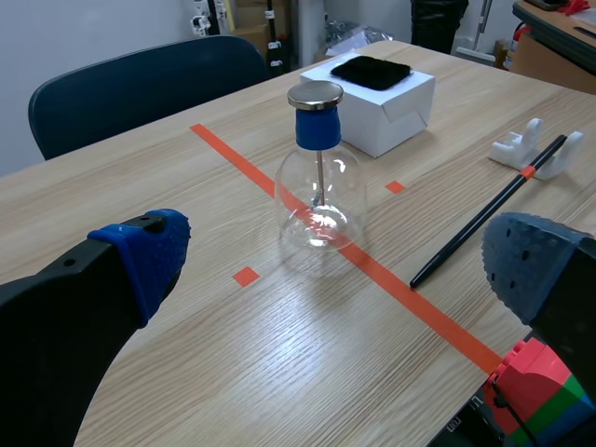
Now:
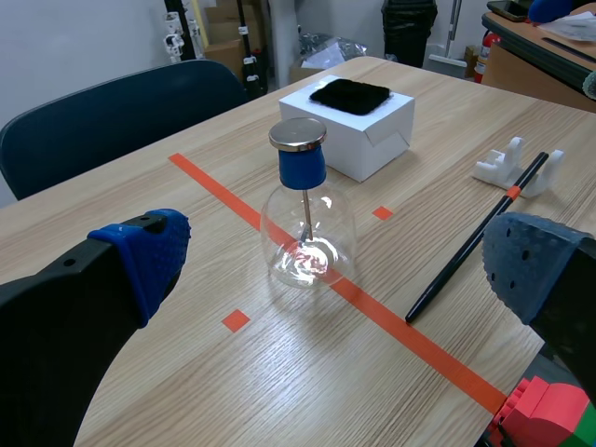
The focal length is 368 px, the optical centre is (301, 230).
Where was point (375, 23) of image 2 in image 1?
[403, 13]
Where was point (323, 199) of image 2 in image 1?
[336, 161]
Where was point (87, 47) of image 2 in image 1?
[116, 25]
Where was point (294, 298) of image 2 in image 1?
[303, 259]
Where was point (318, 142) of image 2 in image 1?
[335, 103]
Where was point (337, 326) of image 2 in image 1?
[343, 287]
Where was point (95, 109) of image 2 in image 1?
[122, 78]
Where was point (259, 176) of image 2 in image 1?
[276, 148]
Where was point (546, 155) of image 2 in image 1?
[564, 137]
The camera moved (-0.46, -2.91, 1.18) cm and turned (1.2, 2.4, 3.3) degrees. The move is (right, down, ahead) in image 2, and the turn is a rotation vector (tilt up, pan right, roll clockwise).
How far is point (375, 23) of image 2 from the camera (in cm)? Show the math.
In image 1: (403, 13)
Lens distortion: small
With the camera's turn undone = (403, 13) rotated by (-1.2, -2.4, -3.3) degrees = (373, 20)
Parallax in y = 20 - 23 = -3 px, too small to triangulate
Depth ≈ 242.2 cm
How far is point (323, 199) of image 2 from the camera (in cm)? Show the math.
In image 1: (336, 161)
Lens distortion: small
With the camera's turn undone = (336, 161) rotated by (-1.2, -2.4, -3.3) degrees = (317, 168)
Parallax in y = 168 - 199 = -31 px
Pixels from centre = 168 - 230 = -62 px
Depth = (focal length · move down - pixels from centre · move ahead) / parallax = (368 · (-2.91) - (-62) · 1.18) / (-31) = (-1070.88 - (-73.16)) / (-31) = -997.72 / (-31) = 32.2 cm
